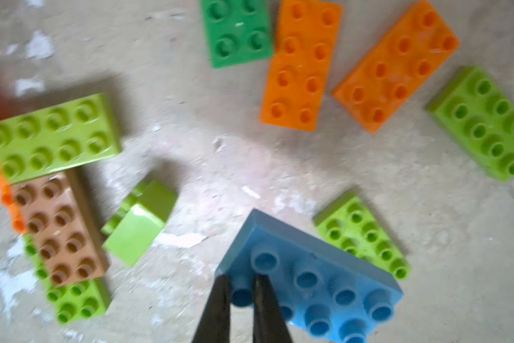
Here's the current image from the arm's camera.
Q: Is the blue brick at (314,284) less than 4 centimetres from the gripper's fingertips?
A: Yes.
